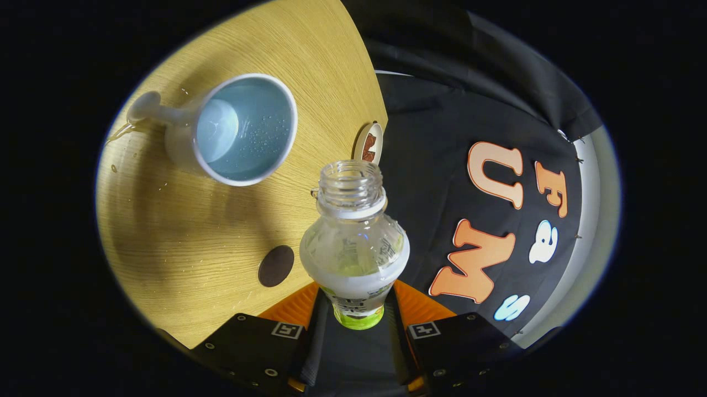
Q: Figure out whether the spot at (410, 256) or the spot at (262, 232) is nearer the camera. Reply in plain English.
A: The spot at (262, 232) is nearer the lens.
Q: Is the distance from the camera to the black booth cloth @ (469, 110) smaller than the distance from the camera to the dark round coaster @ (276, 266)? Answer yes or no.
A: no
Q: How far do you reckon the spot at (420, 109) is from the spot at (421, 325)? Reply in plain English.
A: Estimated: 89.4 cm.
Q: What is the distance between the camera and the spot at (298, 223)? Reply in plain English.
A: The spot at (298, 223) sits about 35.5 cm away.
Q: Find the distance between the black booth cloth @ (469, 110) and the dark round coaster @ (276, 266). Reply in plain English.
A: About 99.8 cm.
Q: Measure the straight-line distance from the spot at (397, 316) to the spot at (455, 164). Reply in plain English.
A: 68.9 cm or so.
